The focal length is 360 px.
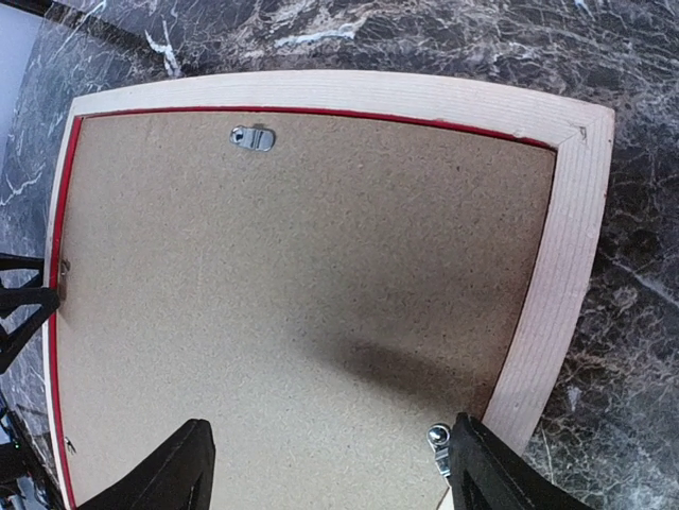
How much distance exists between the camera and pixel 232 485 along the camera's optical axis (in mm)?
153

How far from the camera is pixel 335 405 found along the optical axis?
12.8 cm

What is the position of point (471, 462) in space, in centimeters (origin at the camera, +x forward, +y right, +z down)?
(7.7, 3.6, 5.2)

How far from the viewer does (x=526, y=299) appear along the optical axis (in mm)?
99

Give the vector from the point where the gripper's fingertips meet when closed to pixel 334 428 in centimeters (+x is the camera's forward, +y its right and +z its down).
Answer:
(3.4, 0.1, 1.4)

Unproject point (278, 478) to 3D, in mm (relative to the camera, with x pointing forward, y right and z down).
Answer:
(140, -23, 99)

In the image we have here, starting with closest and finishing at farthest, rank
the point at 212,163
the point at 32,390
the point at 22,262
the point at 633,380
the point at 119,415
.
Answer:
the point at 633,380 < the point at 212,163 < the point at 119,415 < the point at 22,262 < the point at 32,390

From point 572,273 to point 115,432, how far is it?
0.277m

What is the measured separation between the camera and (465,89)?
0.106m

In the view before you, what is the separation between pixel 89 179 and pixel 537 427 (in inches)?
11.38

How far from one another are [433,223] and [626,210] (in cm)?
6.6

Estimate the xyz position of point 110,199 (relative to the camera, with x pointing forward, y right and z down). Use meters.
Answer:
(0.197, -0.137, -0.035)

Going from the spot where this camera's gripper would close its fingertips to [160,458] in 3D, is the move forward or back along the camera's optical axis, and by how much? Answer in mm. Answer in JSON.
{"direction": "back", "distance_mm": 25}

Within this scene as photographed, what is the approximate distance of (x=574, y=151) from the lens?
0.297 feet

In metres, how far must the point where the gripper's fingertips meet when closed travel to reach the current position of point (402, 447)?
0.038

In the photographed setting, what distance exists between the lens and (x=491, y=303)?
105 millimetres

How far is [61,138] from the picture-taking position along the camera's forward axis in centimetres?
27.5

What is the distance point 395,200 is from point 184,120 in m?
0.118

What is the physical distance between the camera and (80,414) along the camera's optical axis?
232mm

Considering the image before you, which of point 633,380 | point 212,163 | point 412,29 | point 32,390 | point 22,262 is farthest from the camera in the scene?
point 32,390

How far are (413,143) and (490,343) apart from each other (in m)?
0.069

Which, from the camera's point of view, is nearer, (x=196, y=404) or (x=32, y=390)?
(x=196, y=404)

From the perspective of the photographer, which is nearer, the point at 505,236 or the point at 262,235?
the point at 505,236

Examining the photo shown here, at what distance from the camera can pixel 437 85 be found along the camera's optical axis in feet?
0.360

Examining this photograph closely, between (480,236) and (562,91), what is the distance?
2.35 inches

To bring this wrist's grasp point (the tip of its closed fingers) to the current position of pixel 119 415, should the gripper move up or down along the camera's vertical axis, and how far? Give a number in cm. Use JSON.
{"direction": "down", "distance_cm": 5.5}
